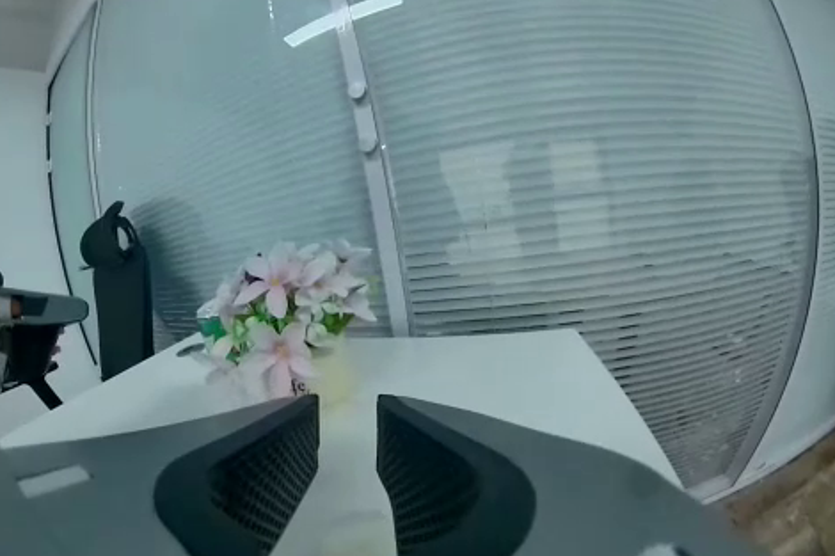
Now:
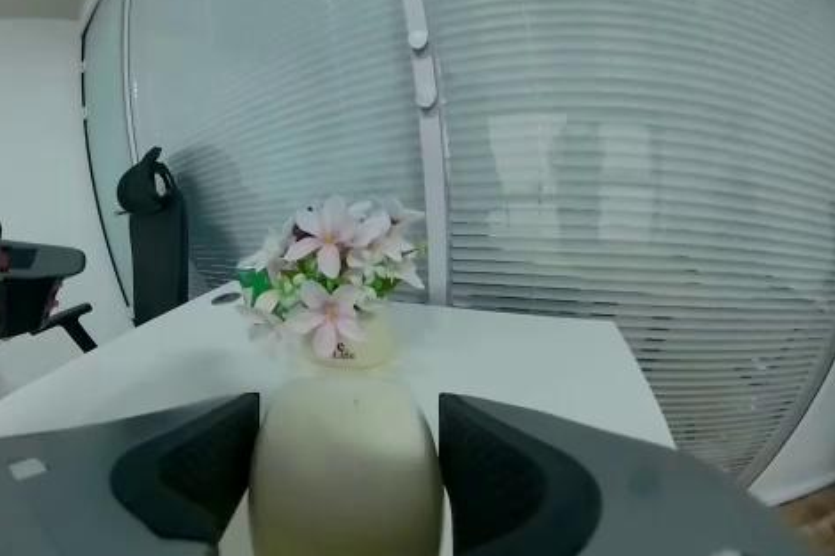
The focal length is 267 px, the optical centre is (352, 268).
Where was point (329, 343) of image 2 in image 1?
[284, 382]
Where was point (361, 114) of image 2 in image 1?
[312, 161]
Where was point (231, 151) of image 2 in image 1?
[192, 203]
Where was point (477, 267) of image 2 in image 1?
[436, 295]
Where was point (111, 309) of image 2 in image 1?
[76, 367]
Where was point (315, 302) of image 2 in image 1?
[265, 343]
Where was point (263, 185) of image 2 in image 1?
[224, 235]
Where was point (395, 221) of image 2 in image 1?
[343, 259]
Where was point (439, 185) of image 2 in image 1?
[389, 222]
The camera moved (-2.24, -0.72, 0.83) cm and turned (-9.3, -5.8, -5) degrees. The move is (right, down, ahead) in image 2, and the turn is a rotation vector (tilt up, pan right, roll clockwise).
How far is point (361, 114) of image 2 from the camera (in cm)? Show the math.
In image 1: (312, 161)
Lens distortion: too large to triangulate
Depth ≈ 44.1 cm
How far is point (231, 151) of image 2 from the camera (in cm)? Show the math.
In image 1: (192, 203)
Lens distortion: too large to triangulate
Depth ≈ 62.0 cm
